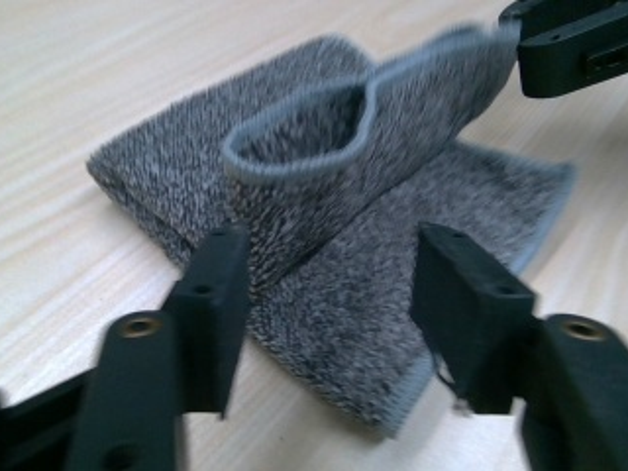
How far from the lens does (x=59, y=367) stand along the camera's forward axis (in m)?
0.13

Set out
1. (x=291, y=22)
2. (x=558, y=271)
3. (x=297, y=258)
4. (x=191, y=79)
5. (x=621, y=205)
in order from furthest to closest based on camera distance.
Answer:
(x=291, y=22), (x=191, y=79), (x=621, y=205), (x=558, y=271), (x=297, y=258)

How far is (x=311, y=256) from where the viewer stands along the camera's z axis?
16.1 cm

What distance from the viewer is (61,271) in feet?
0.51

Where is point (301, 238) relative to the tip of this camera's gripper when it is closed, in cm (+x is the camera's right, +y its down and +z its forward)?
(-0.9, -0.7, 3.3)

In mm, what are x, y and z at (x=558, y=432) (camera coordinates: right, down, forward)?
(37, 30, 66)

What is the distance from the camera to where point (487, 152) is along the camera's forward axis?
20.5 centimetres

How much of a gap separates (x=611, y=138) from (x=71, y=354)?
0.918 ft

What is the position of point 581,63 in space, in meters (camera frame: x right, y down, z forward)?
(0.098, -0.063, 0.159)

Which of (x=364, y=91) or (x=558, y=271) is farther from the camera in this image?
(x=558, y=271)

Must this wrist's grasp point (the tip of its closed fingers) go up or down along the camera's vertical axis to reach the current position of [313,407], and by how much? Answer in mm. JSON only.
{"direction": "down", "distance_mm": 48}

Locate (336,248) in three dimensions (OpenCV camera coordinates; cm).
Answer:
(0.9, 0.5, 16.6)

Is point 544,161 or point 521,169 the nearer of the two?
point 521,169

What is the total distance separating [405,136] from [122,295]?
0.388 ft

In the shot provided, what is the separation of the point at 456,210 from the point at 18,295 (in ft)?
0.57

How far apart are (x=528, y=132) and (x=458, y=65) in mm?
103

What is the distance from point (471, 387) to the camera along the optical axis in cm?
7.9

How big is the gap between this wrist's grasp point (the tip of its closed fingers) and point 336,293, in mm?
43

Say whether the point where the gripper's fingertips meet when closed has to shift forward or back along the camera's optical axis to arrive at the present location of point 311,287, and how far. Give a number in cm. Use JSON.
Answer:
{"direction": "forward", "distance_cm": 4.1}

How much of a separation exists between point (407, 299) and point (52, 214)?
145 millimetres

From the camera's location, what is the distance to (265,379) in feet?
0.46

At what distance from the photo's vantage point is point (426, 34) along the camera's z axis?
0.941 feet

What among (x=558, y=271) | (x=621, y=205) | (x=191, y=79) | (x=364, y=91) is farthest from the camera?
(x=191, y=79)

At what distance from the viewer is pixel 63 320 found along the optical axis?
144 millimetres

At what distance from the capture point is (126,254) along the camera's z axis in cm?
16.2

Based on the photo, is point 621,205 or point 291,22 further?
point 291,22

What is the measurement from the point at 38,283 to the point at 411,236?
14.3 cm
